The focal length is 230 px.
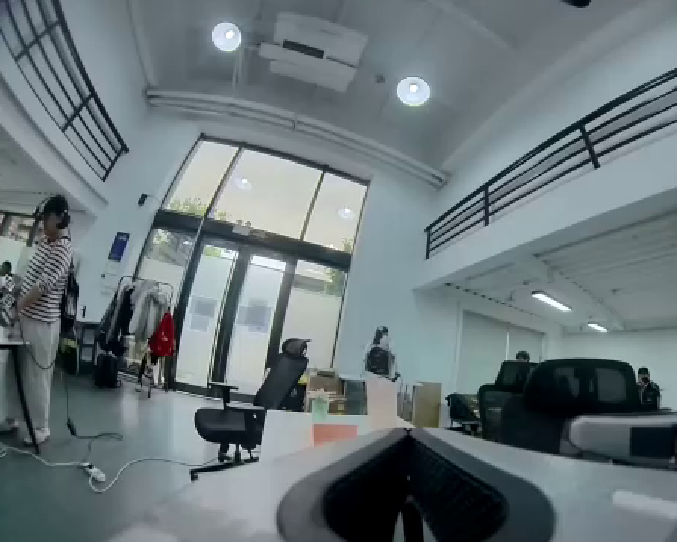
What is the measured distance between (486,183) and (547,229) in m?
1.383

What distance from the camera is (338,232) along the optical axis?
4.061m

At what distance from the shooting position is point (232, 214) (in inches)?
149.81

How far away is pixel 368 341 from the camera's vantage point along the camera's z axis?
3363 mm

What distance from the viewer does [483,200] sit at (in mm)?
2618

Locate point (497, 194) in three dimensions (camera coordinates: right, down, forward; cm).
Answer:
(199.2, -109.6, 249.6)

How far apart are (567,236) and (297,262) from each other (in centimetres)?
360.6

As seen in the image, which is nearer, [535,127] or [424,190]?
[535,127]

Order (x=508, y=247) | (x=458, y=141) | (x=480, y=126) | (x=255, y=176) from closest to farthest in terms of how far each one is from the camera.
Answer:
(x=508, y=247) < (x=480, y=126) < (x=458, y=141) < (x=255, y=176)

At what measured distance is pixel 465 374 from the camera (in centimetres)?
340.0

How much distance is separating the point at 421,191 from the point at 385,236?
1361 mm

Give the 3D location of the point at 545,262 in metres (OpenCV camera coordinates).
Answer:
(2.575, -0.218, 2.152)

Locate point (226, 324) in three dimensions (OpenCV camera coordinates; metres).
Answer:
(-1.706, 0.749, 3.365)

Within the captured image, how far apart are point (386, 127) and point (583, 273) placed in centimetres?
421.8

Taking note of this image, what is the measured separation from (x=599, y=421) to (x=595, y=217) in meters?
2.134

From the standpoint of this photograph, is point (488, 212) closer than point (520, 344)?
Yes

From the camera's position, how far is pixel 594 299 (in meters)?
2.325

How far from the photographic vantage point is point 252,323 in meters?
3.452

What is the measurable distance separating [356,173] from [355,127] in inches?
32.88

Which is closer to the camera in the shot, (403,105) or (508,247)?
(508,247)

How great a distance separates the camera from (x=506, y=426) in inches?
19.39

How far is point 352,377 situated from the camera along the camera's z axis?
9.325 ft

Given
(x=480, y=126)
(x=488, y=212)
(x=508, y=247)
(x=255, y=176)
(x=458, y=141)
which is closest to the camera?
(x=508, y=247)
